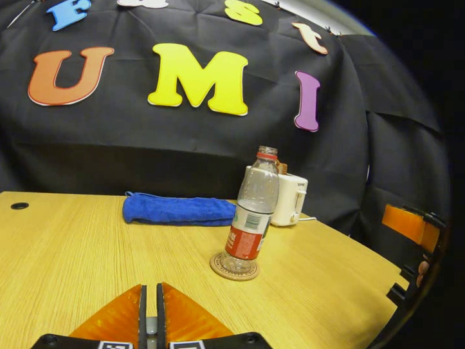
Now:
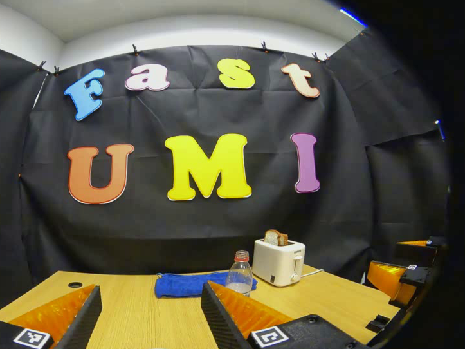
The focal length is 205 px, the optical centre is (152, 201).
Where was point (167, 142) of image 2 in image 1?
[156, 47]
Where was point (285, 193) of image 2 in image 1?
[283, 123]
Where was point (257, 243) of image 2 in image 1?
[250, 169]
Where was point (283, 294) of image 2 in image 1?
[280, 236]
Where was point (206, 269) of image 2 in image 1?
[187, 194]
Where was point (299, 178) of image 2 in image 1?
[299, 112]
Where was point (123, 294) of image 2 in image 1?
[80, 217]
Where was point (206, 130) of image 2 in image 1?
[203, 44]
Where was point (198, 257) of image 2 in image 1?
[176, 179]
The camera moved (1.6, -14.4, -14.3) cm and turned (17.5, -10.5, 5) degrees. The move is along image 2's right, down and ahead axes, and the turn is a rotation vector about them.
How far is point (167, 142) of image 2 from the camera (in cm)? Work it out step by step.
Match in image 1: (156, 47)
Lens distortion: too large to triangulate
Depth ≈ 80.9 cm
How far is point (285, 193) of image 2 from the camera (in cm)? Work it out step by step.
Match in image 1: (283, 123)
Lens distortion: too large to triangulate
Depth ≈ 71.5 cm
